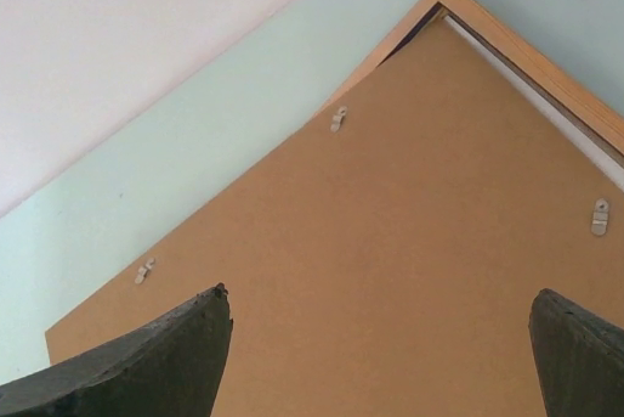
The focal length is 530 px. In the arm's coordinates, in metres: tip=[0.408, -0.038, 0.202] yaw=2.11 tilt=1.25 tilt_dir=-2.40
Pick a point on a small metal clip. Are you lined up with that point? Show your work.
Small metal clip: at (600, 220)
Where the gripper would land, going straight down: (544, 350)
Error right in the picture ≈ 0.037 m
Error up in the picture ≈ 0.072 m
Picture right, in the arm's axes = (cos(yaw), sin(yaw)) = (cos(2.11), sin(2.11)) = (-0.513, 0.858)
Picture up, in the arm's axes = (-sin(yaw), cos(yaw)) = (-0.858, -0.513)
Move = error right × picture right + error up × picture up = 0.037 × (-0.513, 0.858) + 0.072 × (-0.858, -0.513) = (-0.081, -0.005) m
New position = tip + move = (0.408, -0.038) + (-0.081, -0.005) = (0.327, -0.043) m
Length of the move = √((-0.081)² + (-0.005)²) = 0.081 m
Lined up (within 0.02 m)? 0.081 ≥ 0.02, so no
